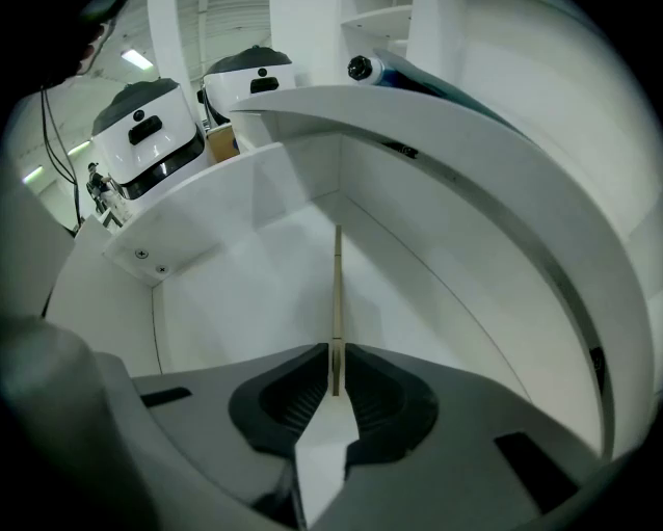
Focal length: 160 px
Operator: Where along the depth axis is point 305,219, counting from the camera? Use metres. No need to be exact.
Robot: roughly 0.18 metres
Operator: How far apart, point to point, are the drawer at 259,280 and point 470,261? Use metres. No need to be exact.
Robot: roughly 0.19 metres
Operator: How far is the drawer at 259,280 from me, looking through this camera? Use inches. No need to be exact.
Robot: roughly 6 inches
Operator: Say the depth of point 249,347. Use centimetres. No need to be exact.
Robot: roughly 11 centimetres
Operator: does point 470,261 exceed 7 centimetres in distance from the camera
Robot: yes
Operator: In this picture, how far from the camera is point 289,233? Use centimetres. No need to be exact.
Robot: roughly 17 centimetres
